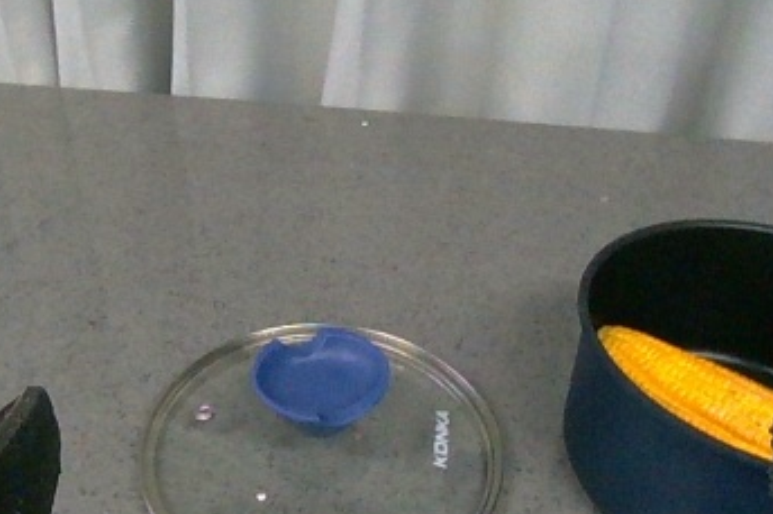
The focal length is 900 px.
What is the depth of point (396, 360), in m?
0.485
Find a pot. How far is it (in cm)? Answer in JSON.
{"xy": [688, 474], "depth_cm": 34.2}
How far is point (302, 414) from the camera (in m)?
0.379
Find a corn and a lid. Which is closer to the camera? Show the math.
Corn: pixel (697, 389), depth ~ 36.1 cm
Lid: pixel (326, 461), depth ~ 42.3 cm
Depths: 36.1 < 42.3
Closer to the camera: corn
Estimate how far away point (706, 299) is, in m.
0.469
